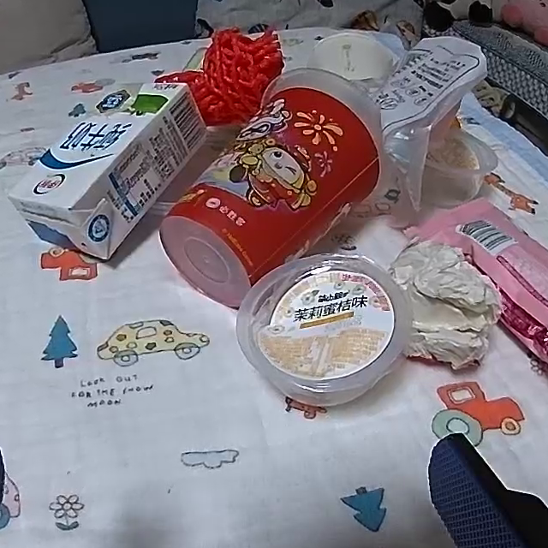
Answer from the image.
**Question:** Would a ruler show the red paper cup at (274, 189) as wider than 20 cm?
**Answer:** No.

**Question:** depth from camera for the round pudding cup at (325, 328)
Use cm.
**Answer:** 20.7 cm.

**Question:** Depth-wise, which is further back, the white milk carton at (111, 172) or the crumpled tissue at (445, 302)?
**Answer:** The white milk carton.

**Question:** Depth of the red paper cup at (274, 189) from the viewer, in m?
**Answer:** 0.233 m.

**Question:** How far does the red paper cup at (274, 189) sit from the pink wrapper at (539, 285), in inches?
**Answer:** 5.4 in.

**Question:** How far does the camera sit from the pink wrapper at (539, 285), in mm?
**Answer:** 221 mm.

